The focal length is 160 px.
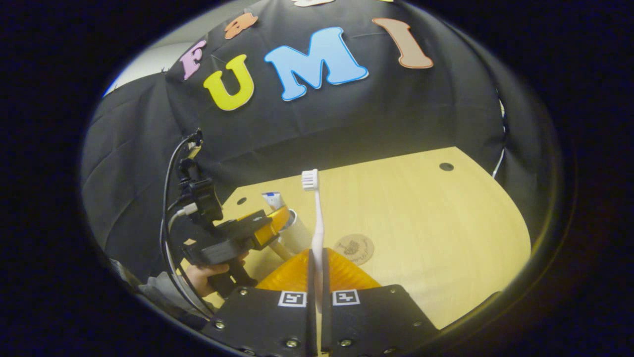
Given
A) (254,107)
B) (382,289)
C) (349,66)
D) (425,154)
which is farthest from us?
(254,107)

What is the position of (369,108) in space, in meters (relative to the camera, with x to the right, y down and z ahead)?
(0.189, -0.310, 0.506)

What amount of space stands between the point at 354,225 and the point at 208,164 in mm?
990

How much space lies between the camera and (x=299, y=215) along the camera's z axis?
0.499 meters

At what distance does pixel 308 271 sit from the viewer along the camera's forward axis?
101mm

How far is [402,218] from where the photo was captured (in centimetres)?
34.6

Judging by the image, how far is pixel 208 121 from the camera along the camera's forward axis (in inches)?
27.26

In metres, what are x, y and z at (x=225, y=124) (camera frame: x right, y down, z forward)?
(-0.490, -0.352, 0.690)

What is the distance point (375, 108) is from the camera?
500 mm

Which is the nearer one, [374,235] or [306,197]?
[374,235]

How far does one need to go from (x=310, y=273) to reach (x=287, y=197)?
533mm

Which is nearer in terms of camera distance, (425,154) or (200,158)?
(425,154)

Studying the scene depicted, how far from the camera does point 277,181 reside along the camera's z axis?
0.794 metres

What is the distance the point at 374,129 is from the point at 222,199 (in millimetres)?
1104

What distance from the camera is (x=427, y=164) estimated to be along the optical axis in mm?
482

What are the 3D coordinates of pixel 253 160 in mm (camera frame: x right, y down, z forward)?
(-341, -134, 786)

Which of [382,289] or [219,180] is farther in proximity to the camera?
[219,180]

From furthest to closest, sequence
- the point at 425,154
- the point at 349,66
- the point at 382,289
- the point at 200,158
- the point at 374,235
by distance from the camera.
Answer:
the point at 200,158, the point at 425,154, the point at 349,66, the point at 374,235, the point at 382,289

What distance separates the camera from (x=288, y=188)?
681 mm

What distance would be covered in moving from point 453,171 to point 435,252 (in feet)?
1.133

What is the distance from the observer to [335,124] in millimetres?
584

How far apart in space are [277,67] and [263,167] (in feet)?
1.866

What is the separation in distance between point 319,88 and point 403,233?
60.4 centimetres
